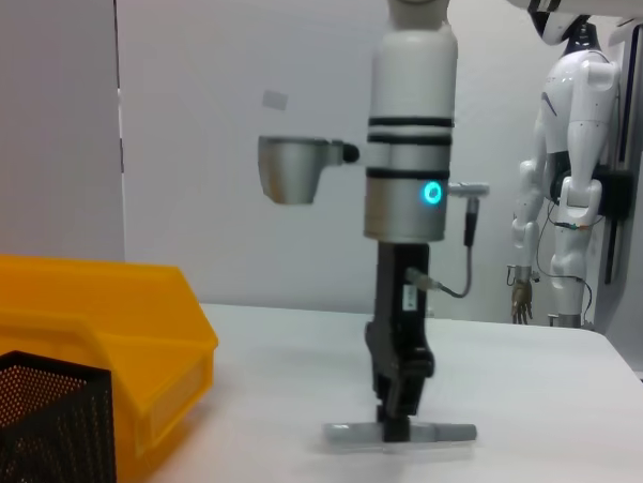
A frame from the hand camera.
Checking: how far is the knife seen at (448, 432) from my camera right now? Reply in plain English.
The camera is 491 mm from the knife seen at (448, 432).
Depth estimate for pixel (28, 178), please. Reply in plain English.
I'd say 639 mm.
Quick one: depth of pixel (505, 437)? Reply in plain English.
Pixel (505, 437) sits about 516 mm away.
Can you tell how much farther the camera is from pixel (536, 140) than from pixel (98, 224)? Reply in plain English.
Roughly 1451 mm.
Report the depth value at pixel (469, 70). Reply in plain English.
2450 mm.
